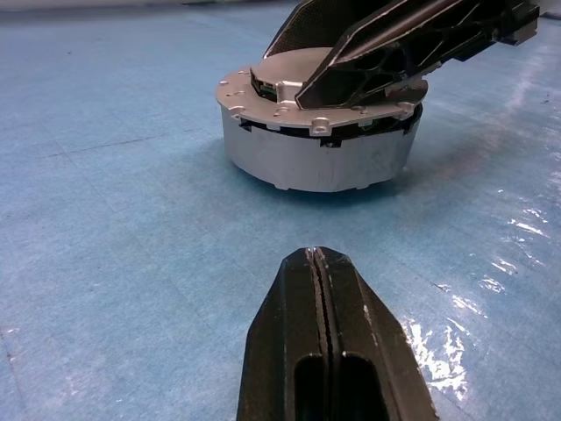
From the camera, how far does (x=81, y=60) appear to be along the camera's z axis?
30.9 centimetres

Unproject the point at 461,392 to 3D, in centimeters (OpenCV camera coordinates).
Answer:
(5.2, 5.1, 9.7)

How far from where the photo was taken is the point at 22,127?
0.201m

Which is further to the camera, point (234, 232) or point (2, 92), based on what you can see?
point (2, 92)

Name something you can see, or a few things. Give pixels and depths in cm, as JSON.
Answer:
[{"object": "motor housing", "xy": [316, 162], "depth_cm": 14.0}, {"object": "lid", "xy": [263, 97], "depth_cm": 14.7}]

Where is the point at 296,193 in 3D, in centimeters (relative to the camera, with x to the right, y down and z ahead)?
(0.8, -1.0, 16.5)

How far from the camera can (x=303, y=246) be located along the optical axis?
0.137 meters

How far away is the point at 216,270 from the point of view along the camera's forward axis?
124 mm

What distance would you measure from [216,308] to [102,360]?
35 millimetres

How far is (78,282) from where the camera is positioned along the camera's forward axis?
0.381 ft

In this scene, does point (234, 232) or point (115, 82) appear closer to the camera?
point (234, 232)

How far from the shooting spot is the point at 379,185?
0.174 metres

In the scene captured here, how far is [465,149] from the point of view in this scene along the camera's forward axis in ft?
0.708

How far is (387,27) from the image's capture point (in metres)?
0.111

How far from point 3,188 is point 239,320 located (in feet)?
0.427

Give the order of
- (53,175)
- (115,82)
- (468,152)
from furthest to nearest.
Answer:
(115,82)
(468,152)
(53,175)

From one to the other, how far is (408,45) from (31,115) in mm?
225

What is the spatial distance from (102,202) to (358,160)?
4.38 inches
